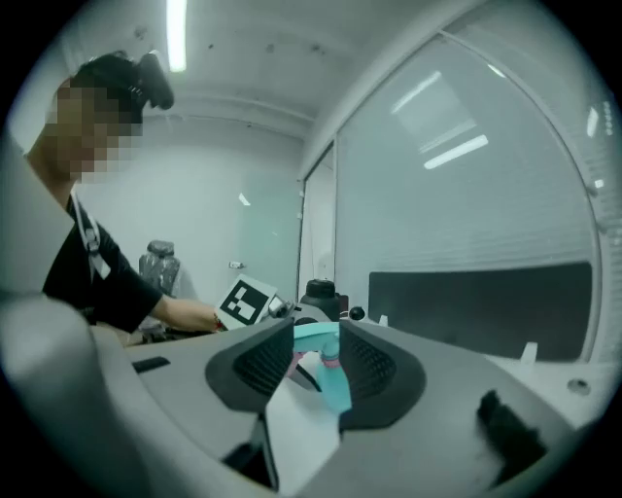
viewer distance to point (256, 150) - 1997 mm.
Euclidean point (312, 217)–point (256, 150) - 1451 mm.
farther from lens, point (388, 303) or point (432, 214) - Point (388, 303).
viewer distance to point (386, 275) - 606 mm.
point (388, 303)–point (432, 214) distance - 414 mm.
